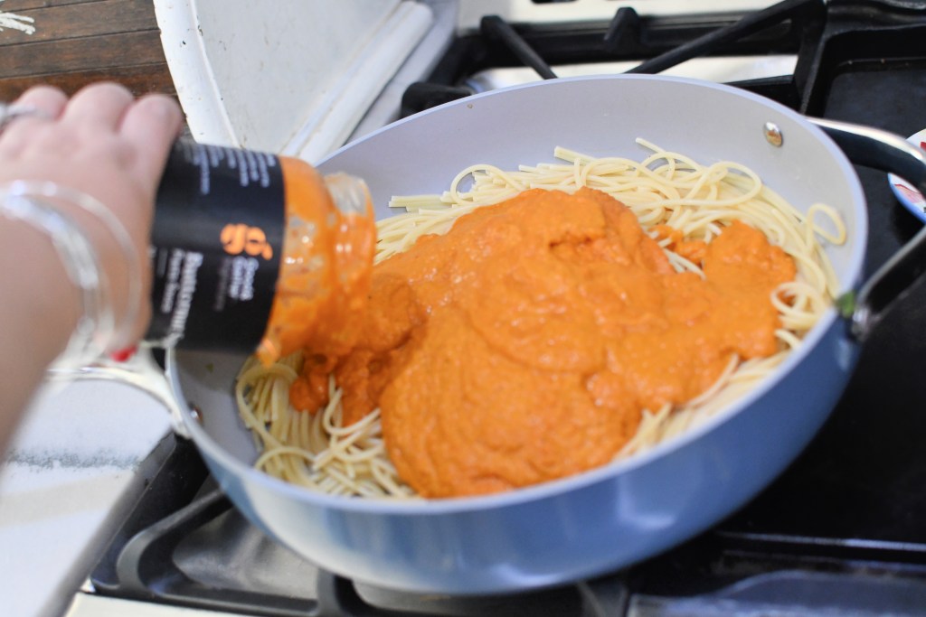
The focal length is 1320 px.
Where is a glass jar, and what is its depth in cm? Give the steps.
Location: (257, 255)
Edges: (153, 230), (368, 278)
Apparent size = √((368 − 153)² + (278 − 230)²) = 220 px
True size ≈ 8.9 cm
Depth = focal length × true size / apparent size = 1320 × 8.9 / 220 = 53.4 cm
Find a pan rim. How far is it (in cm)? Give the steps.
Location: (617, 463)
Edges: (295, 497), (861, 197)
Apparent size = √((861 − 295)² + (497 − 197)²) = 641 px
True size ≈ 23.5 cm
Depth = focal length × true size / apparent size = 1320 × 23.5 / 641 = 48.4 cm
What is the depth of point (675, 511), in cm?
50.0
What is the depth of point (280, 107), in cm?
81.9
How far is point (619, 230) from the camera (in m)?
0.616
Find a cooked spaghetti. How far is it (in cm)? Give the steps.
Location: (658, 210)
Edges: (251, 424), (825, 206)
Apparent size = √((825 − 251)² + (424 − 206)²) = 614 px
True size ≈ 29.1 cm
Depth = focal length × true size / apparent size = 1320 × 29.1 / 614 = 62.6 cm
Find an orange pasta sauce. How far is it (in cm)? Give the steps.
Location: (543, 341)
Edges: (298, 407), (795, 270)
Apparent size = √((795 − 298)² + (407 − 270)²) = 516 px
True size ≈ 22.3 cm
Depth = focal length × true size / apparent size = 1320 × 22.3 / 516 = 57.0 cm
